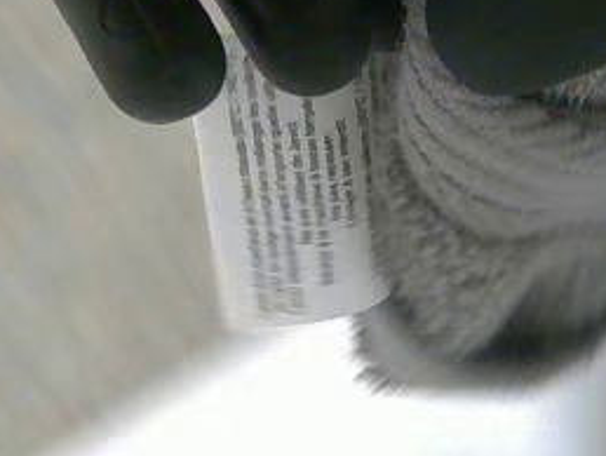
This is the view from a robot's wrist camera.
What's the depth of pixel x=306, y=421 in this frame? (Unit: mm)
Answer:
520 millimetres
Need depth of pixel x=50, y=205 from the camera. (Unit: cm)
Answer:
57.7 centimetres
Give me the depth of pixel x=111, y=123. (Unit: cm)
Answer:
57.1 centimetres
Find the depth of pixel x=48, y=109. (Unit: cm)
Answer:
56.6 centimetres
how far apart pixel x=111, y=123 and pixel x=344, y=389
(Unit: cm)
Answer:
21.1 centimetres
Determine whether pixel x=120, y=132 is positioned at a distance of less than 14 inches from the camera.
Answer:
Nope
